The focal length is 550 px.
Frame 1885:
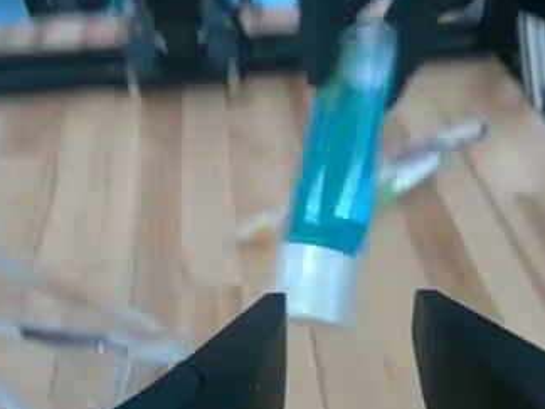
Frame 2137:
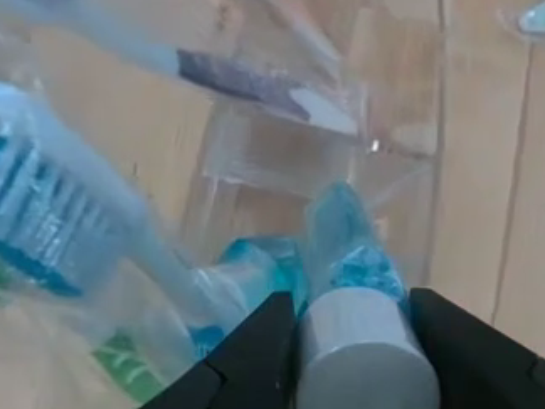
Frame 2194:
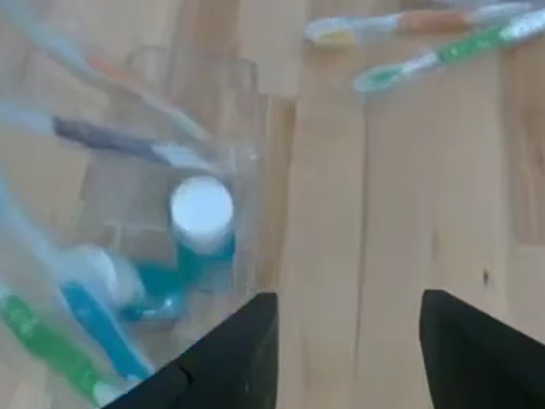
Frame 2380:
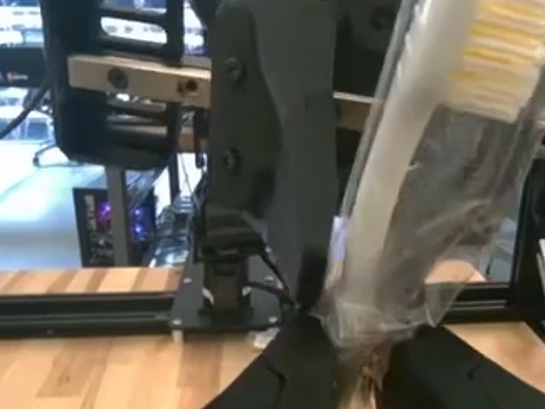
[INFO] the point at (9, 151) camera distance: 4773mm
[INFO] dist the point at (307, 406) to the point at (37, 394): 553mm
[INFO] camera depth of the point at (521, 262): 634mm
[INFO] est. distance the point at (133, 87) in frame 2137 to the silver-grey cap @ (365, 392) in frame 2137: 186mm
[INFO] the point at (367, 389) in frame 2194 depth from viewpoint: 281mm
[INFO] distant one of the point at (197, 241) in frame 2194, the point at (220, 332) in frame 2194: the point at (197, 241) in frame 2194
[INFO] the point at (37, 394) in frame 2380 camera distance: 537mm
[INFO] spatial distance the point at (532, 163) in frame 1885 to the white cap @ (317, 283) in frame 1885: 415mm
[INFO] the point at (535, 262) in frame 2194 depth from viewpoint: 322mm
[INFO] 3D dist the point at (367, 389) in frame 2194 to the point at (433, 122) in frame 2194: 173mm
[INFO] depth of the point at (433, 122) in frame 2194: 348mm
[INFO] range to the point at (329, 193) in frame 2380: 105mm
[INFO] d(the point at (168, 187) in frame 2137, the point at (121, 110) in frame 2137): 38mm
